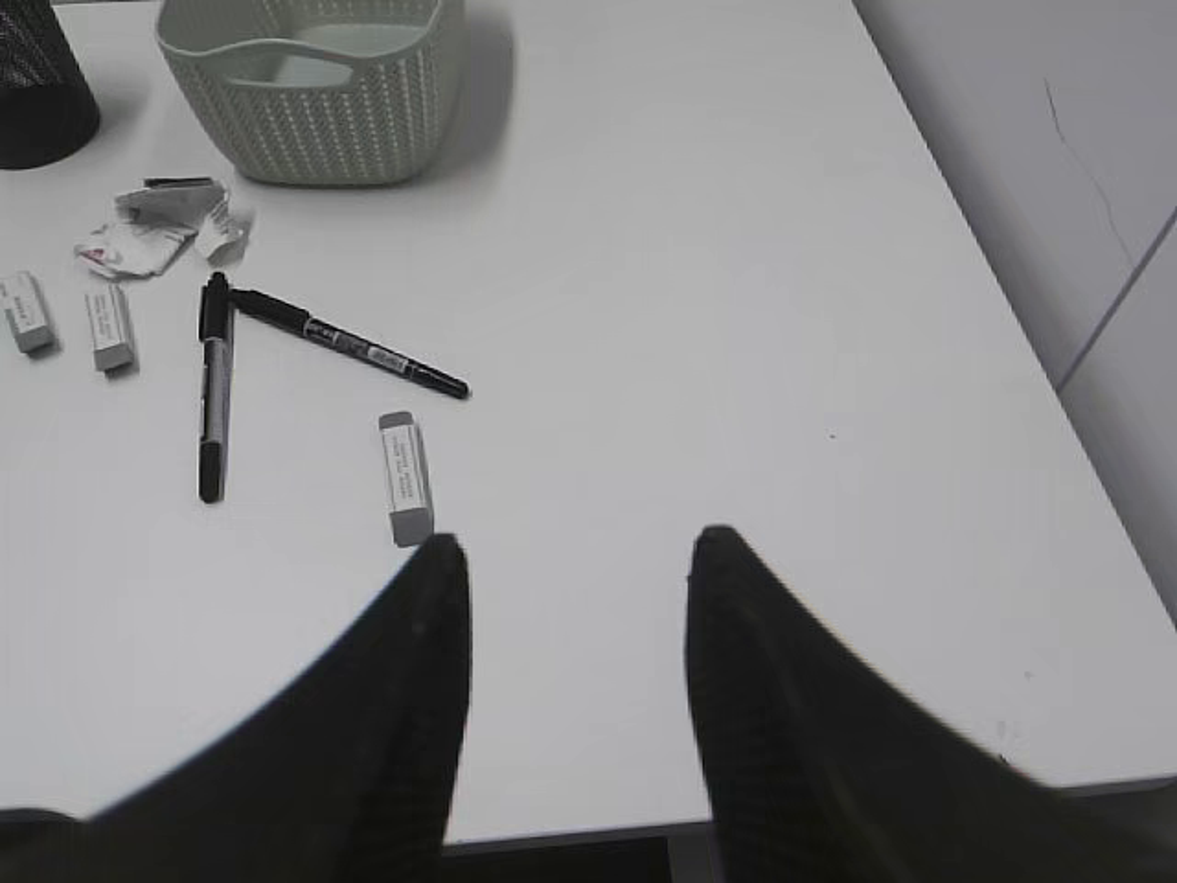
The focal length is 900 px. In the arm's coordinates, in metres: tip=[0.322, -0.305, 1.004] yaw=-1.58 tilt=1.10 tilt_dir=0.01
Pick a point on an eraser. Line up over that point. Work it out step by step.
Eraser: pixel (22, 302)
Spot straight below the gripper: below the image
Error right in the image ≈ -0.283 m
Error up in the image ≈ 0.277 m
Image right, in the arm's axes = (cos(yaw), sin(yaw)) = (cos(-1.58), sin(-1.58)) = (-0.009, -1.000)
Image up, in the arm's axes = (-sin(yaw), cos(yaw)) = (1.000, -0.009)
Move = error right × image right + error up × image up = -0.283 × (-0.009, -1.000) + 0.277 × (1.000, -0.009) = (0.280, 0.281) m
Target = tip + move = (0.322, -0.305) + (0.280, 0.281) = (0.602, -0.024) m
Length of the move = √(0.280² + 0.281²) = 0.397 m
Lined up before moving (within 0.02 m)? 0.397 ≥ 0.02, so no
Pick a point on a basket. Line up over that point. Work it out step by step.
Basket: pixel (324, 92)
Spot straight below the gripper: below the image
Error right in the image ≈ -0.131 m
Error up in the image ≈ 0.365 m
Image right, in the arm's axes = (cos(yaw), sin(yaw)) = (cos(-1.58), sin(-1.58)) = (-0.009, -1.000)
Image up, in the arm's axes = (-sin(yaw), cos(yaw)) = (1.000, -0.009)
Move = error right × image right + error up × image up = -0.131 × (-0.009, -1.000) + 0.365 × (1.000, -0.009) = (0.366, 0.128) m
Target = tip + move = (0.322, -0.305) + (0.366, 0.128) = (0.688, -0.177) m
Length of the move = √(0.366² + 0.128²) = 0.388 m
Lined up before moving (within 0.02 m)? 0.388 ≥ 0.02, so no
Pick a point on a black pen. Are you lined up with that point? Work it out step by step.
Black pen: pixel (254, 304)
Spot straight below the gripper: below the image
Error right in the image ≈ -0.170 m
Error up in the image ≈ 0.279 m
Image right, in the arm's axes = (cos(yaw), sin(yaw)) = (cos(-1.58), sin(-1.58)) = (-0.009, -1.000)
Image up, in the arm's axes = (-sin(yaw), cos(yaw)) = (1.000, -0.009)
Move = error right × image right + error up × image up = -0.170 × (-0.009, -1.000) + 0.279 × (1.000, -0.009) = (0.281, 0.167) m
Target = tip + move = (0.322, -0.305) + (0.281, 0.167) = (0.603, -0.138) m
Length of the move = √(0.281² + 0.167²) = 0.327 m
Lined up (within 0.02 m)? 0.327 ≥ 0.02, so no
